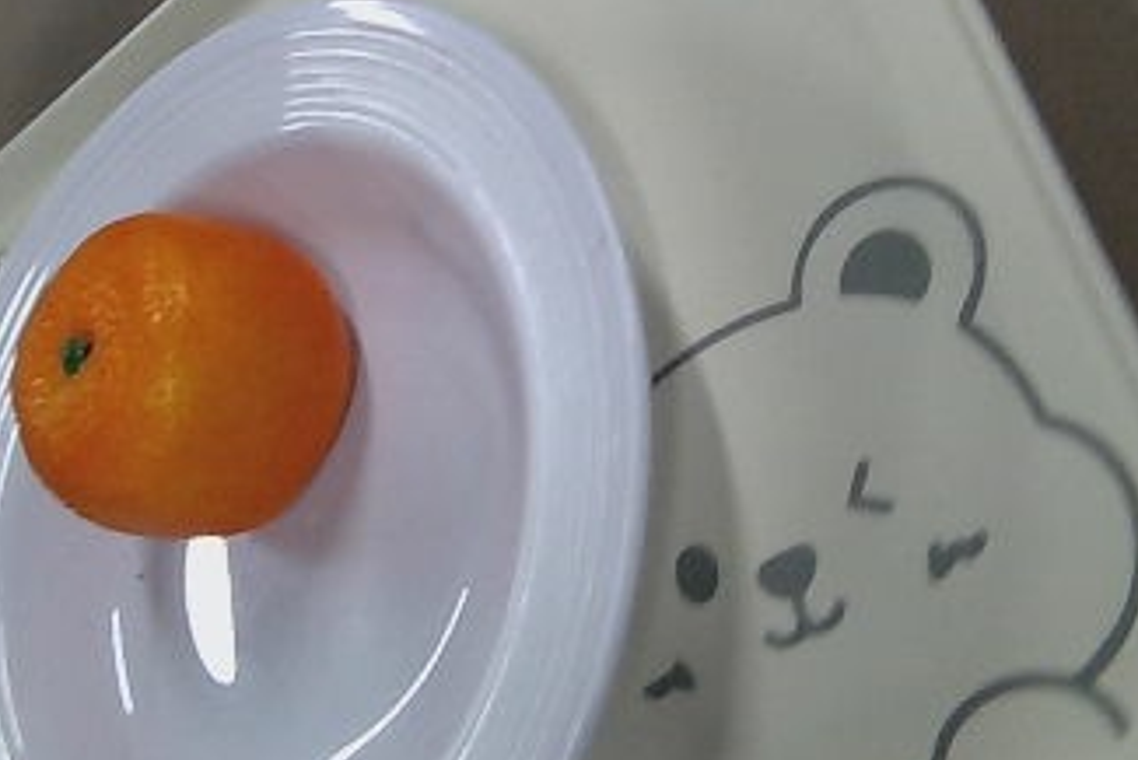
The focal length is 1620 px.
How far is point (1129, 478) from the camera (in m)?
0.23
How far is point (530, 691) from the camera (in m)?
0.26
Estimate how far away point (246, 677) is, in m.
0.32
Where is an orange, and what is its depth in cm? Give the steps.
Pixel: (187, 348)
Endpoints: (18, 345), (344, 410)
Apparent size = √((344 - 18)² + (410 - 345)²) = 332 px
True size ≈ 6.7 cm
Distance from the camera = focal length · true size / apparent size = 1620 · 6.7 / 332 = 32.7 cm
